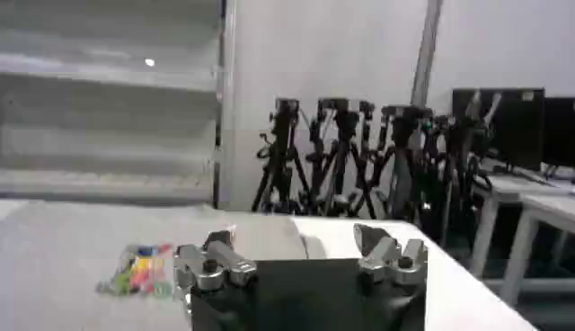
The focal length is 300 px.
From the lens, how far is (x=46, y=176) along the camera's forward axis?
1009 mm

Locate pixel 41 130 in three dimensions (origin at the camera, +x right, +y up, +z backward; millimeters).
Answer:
(-1056, 170, -1245)

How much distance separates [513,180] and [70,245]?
1703mm

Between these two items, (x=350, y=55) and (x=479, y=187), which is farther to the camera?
(x=350, y=55)

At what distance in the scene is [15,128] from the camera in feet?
4.023

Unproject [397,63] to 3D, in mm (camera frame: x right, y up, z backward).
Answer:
(604, 611, -1684)

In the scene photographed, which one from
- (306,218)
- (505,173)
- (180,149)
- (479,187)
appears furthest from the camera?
(505,173)

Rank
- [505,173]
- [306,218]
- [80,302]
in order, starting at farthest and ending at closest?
[505,173] > [306,218] > [80,302]

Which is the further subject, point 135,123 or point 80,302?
point 135,123

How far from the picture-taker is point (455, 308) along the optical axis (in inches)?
16.28

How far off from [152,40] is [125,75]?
0.435 m

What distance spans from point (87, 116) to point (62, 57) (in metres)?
0.254

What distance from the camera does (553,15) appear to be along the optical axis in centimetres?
175.4

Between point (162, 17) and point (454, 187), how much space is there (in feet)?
4.798

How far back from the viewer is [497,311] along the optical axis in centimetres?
41.2

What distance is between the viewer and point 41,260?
0.438 metres

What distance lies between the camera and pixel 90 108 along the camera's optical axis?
1259mm

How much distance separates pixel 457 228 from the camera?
4.382ft

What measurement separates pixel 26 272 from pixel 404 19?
1.861m

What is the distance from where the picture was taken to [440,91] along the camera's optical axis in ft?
5.763

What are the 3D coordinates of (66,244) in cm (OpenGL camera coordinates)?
(-37.1, -12.0, -48.6)

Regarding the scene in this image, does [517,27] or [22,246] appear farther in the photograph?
[517,27]

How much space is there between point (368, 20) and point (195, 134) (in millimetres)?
1107
